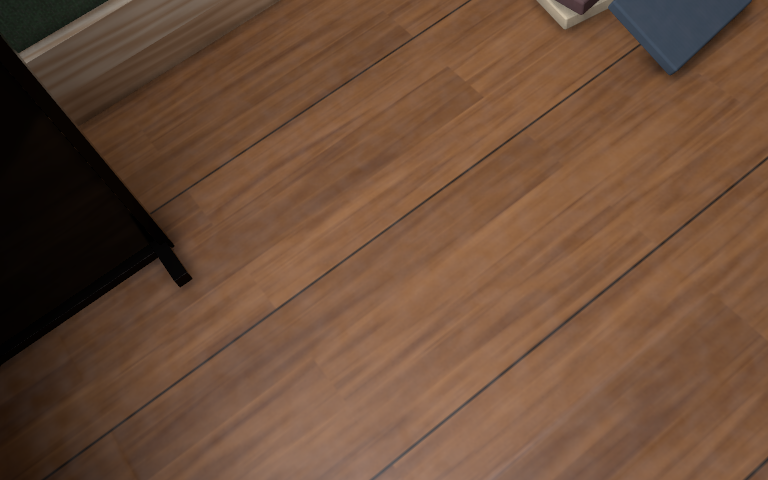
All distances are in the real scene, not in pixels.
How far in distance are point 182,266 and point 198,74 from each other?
69.8 cm

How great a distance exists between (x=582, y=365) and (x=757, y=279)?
1.518ft

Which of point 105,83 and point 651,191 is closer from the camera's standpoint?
point 651,191

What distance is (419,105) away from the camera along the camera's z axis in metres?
2.026

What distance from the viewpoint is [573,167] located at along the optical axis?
1.857 meters

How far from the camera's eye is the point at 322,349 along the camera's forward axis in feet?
5.598

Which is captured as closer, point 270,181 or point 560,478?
point 560,478

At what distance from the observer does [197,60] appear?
2.233 metres

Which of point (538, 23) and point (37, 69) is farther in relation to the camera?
point (538, 23)

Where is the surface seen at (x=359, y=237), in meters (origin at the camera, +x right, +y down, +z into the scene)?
(-0.064, -0.007, 1.843)

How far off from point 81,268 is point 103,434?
410 millimetres

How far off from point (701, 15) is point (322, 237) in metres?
1.218

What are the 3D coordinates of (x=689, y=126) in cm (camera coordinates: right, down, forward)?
(80.8, -30.0, 187.0)

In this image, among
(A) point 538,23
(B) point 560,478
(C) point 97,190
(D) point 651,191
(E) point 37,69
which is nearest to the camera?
(B) point 560,478

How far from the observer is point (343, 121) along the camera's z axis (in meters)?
2.035

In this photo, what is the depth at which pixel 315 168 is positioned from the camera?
77.50 inches

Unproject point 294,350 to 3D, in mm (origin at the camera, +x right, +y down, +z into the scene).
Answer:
(-217, 268, 1715)

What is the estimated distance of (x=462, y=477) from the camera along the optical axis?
1.521 meters

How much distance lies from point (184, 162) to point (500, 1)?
1074mm

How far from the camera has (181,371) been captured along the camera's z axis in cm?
172.8

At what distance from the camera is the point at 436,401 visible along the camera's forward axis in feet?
5.275

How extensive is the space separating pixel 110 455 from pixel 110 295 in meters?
0.422

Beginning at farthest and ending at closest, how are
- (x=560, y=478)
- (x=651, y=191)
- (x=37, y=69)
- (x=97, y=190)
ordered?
(x=37, y=69) → (x=651, y=191) → (x=97, y=190) → (x=560, y=478)
